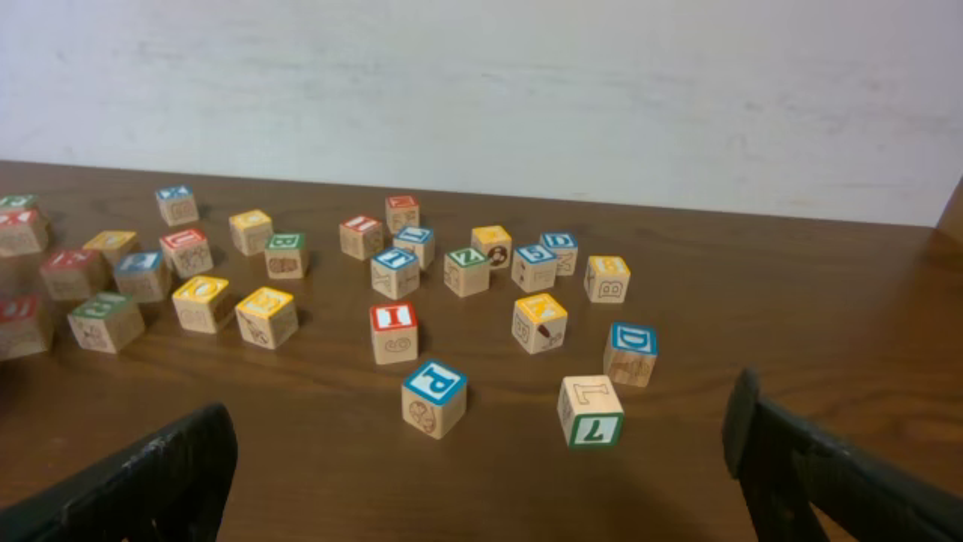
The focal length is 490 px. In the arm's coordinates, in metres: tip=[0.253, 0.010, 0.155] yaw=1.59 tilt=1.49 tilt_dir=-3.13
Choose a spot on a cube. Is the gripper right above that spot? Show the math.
Cube: at (437, 384)
Spot straight below the gripper: below the picture
Error right in the picture ≈ -0.020 m
Error up in the picture ≈ 0.156 m
Picture right, in the arm's axes = (cos(yaw), sin(yaw)) = (cos(1.59), sin(1.59)) = (-0.019, 1.000)
Picture up, in the arm's axes = (-sin(yaw), cos(yaw)) = (-1.000, -0.019)
Move = error right × picture right + error up × picture up = -0.020 × (-0.019, 1.000) + 0.156 × (-1.000, -0.019) = (-0.156, -0.023) m
New position = tip + move = (0.253, 0.010) + (-0.156, -0.023) = (0.097, -0.013) m
Length of the move = √((-0.156)² + (-0.023)²) = 0.158 m
Lined up (within 0.02 m)? 0.158 ≥ 0.02, so no
